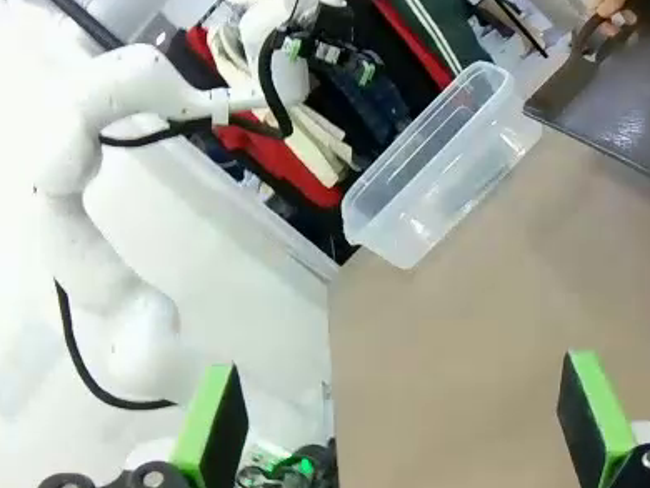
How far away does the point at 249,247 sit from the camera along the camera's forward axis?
2.18 meters

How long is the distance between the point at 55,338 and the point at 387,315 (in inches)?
47.12

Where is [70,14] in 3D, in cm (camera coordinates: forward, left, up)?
(206.7, 100.3, 86.0)

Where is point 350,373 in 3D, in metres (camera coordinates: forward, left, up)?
(0.811, -0.033, -0.178)

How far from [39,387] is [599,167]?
1541 millimetres

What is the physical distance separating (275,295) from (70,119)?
138.7 centimetres

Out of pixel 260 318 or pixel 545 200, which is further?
pixel 260 318

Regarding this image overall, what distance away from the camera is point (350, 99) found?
198.2 centimetres

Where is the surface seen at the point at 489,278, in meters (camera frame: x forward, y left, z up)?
(0.685, -0.191, -0.042)

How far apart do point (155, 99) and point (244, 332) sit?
1342 millimetres

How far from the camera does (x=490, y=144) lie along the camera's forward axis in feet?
2.55

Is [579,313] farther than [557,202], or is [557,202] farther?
[557,202]

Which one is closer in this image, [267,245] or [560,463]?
[560,463]

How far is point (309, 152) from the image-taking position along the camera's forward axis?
212.2 centimetres

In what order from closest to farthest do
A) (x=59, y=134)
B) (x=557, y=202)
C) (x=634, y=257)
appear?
(x=634, y=257)
(x=557, y=202)
(x=59, y=134)

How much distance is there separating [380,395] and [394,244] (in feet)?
0.74

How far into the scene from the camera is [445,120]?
923mm

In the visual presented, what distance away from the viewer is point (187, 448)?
0.369 ft

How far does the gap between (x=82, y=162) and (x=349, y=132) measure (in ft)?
4.34

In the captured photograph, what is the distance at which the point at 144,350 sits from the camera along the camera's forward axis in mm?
949

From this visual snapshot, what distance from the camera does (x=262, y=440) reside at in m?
1.03

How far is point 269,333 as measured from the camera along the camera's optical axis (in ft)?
7.11

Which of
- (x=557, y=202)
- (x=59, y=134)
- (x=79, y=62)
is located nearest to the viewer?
(x=557, y=202)
